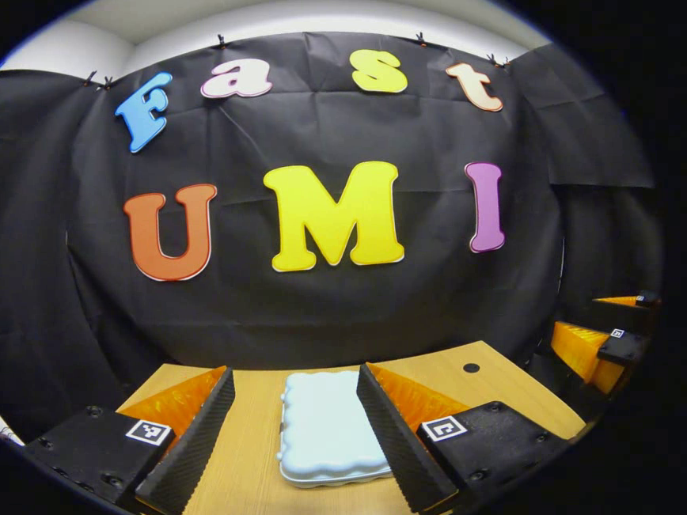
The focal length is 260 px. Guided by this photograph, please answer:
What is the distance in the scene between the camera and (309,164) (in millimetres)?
577

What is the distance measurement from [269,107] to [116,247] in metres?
0.636

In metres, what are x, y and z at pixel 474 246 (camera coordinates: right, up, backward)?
(0.377, 0.037, -0.657)

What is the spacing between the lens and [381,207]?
60.9 cm

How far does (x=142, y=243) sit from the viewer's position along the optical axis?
537 millimetres

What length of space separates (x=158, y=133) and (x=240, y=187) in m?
0.368

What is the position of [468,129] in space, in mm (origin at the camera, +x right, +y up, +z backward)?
(409, 444, -627)

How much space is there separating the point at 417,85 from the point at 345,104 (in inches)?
10.87

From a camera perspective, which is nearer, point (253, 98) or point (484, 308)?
point (253, 98)

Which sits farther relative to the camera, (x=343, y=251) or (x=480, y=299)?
(x=480, y=299)

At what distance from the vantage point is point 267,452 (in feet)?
1.042

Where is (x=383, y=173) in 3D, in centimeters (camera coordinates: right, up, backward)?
(10.7, 23.7, -60.3)

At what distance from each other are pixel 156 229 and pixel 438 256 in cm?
76.4

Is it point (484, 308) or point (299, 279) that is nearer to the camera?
point (299, 279)

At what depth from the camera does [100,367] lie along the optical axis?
18.41 inches

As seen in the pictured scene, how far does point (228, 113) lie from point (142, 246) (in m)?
0.492

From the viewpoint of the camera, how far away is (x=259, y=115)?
54.9cm

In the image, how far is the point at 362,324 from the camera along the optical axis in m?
0.637

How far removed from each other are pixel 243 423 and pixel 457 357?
613 mm

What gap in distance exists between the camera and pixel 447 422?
0.226ft

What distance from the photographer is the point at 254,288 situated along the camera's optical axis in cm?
59.2
